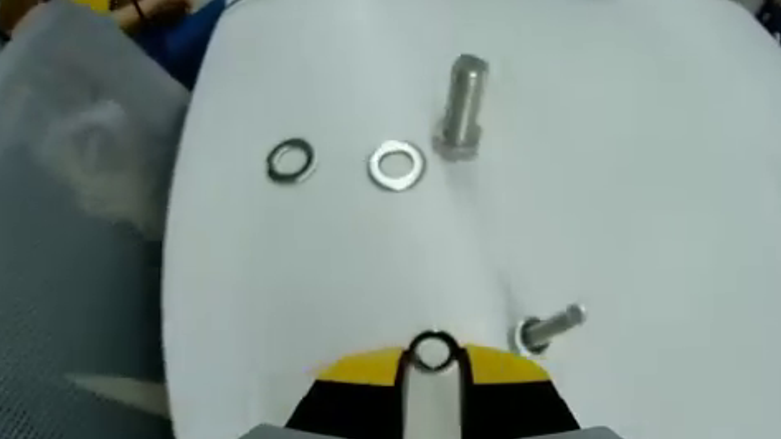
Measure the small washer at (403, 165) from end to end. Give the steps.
Physical size ≈ 3.4 cm
Edge pixels: (369, 165), (423, 165)
Size in pixels = 423 − 369 = 54 px
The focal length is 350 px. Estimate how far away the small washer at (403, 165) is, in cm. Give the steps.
Depth = focal length × physical size ÷ size in pixels = 350 × 3.4 ÷ 54 = 22.0 cm
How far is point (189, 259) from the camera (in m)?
0.181
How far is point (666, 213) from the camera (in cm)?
20.4
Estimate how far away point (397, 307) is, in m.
0.173
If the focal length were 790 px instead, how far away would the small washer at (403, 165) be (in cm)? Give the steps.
Depth = focal length × physical size ÷ size in pixels = 790 × 3.4 ÷ 54 = 49.7 cm
